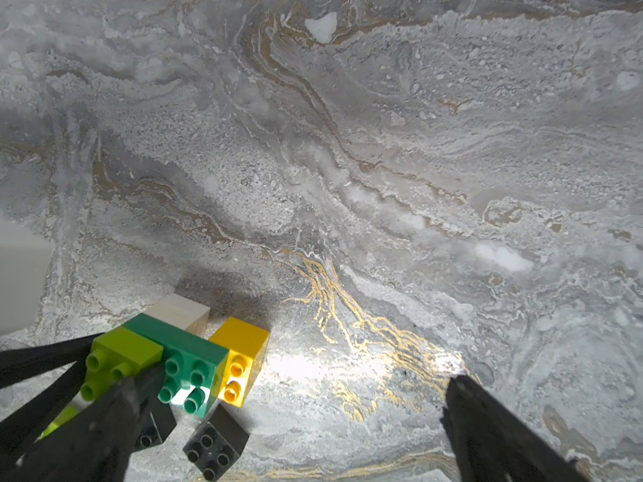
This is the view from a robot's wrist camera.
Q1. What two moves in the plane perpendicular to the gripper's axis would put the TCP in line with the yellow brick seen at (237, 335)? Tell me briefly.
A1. You'd move 41 mm to the left and 80 mm down.

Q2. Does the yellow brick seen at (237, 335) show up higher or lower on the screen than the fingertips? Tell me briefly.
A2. The yellow brick seen at (237, 335) is higher in the 2D image.

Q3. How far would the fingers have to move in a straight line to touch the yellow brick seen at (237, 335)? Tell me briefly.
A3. It's 134 mm.

